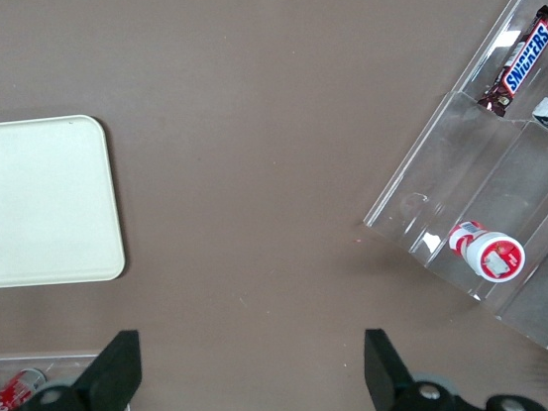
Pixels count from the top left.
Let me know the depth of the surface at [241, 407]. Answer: 67.1 centimetres
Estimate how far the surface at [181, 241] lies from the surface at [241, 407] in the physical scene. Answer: 30.2 centimetres
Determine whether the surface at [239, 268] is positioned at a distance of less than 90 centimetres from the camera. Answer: Yes
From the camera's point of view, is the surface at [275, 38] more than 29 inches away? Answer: No
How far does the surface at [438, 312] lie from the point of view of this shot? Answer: 61.5 centimetres
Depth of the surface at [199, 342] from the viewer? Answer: 65.4 centimetres
